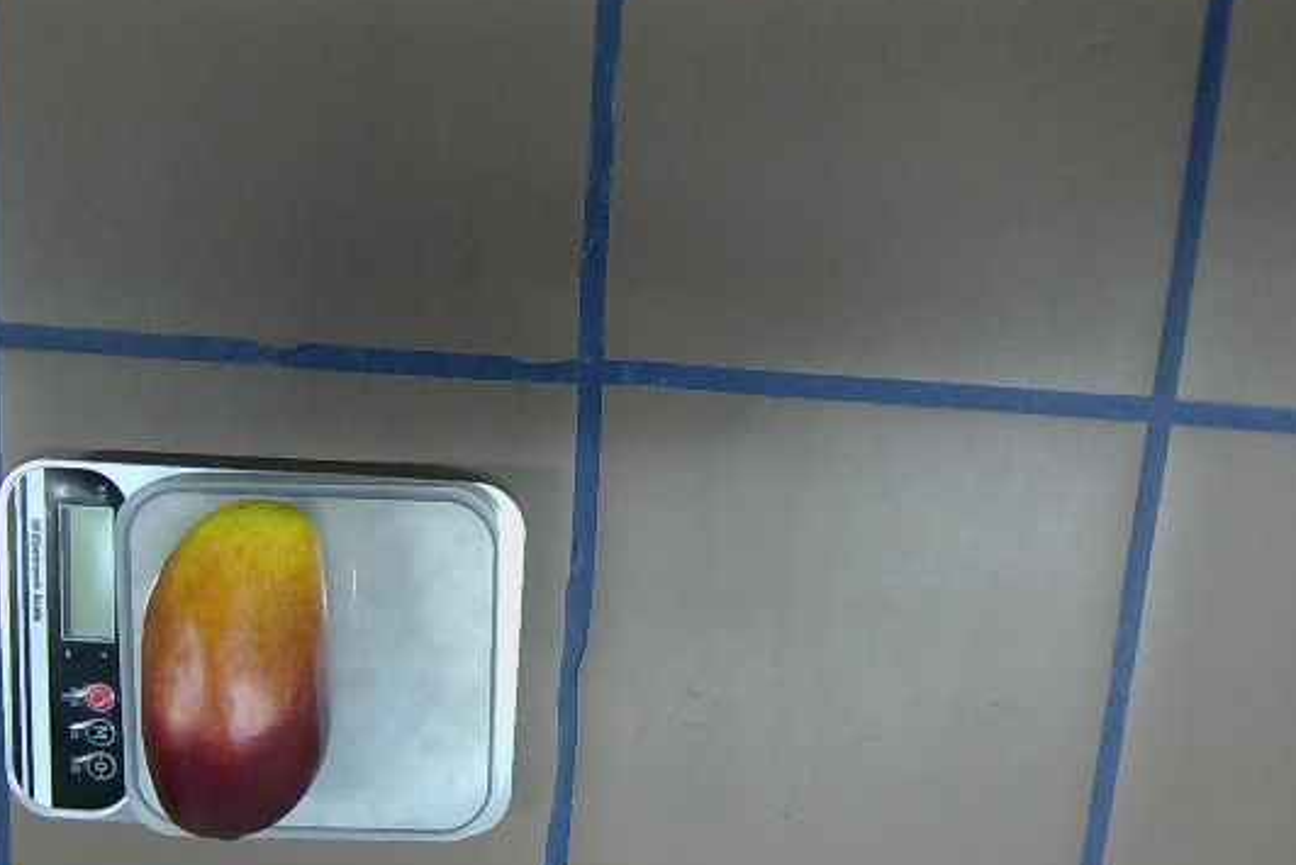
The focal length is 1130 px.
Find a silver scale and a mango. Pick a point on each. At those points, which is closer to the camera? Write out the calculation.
Silver scale: pixel (422, 551), depth ≈ 43.2 cm
Mango: pixel (232, 659), depth ≈ 38.5 cm
Comparison: 38.5 < 43.2
Answer: mango
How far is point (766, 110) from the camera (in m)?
0.445
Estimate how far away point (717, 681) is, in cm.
48.2
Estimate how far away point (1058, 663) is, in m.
0.486
